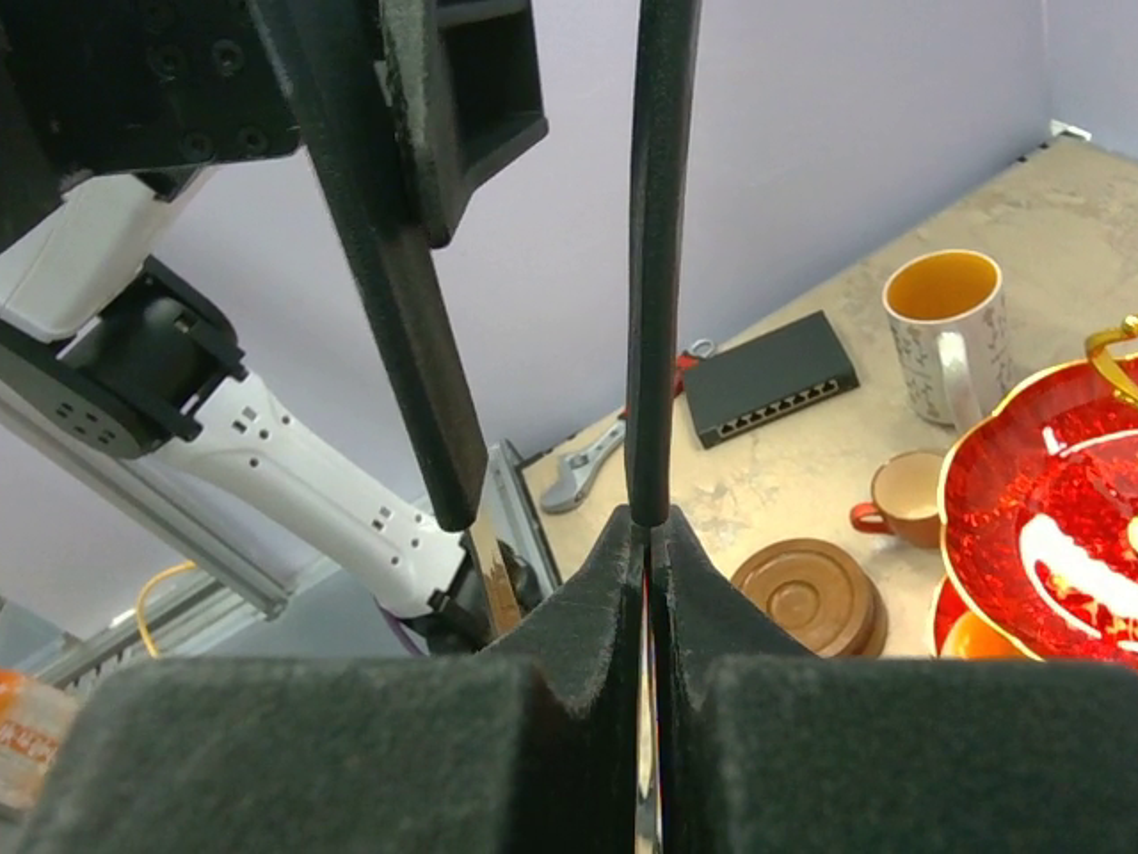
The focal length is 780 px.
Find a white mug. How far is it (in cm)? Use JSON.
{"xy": [943, 292], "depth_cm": 61.9}
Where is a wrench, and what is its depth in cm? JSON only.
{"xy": [582, 463], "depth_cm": 79.5}
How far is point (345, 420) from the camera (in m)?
0.786
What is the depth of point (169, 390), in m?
0.423
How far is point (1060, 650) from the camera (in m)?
0.264
